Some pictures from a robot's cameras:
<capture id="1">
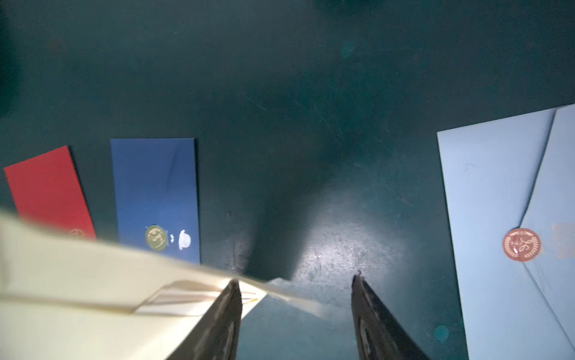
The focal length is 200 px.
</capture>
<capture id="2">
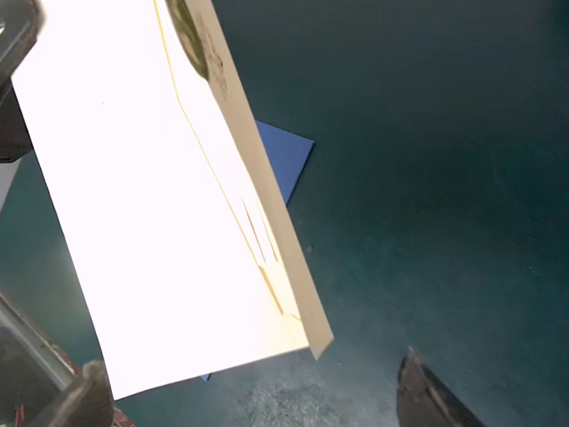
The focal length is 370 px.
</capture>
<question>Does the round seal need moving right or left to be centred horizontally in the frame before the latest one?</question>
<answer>left</answer>
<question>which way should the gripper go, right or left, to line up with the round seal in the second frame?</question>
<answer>left</answer>
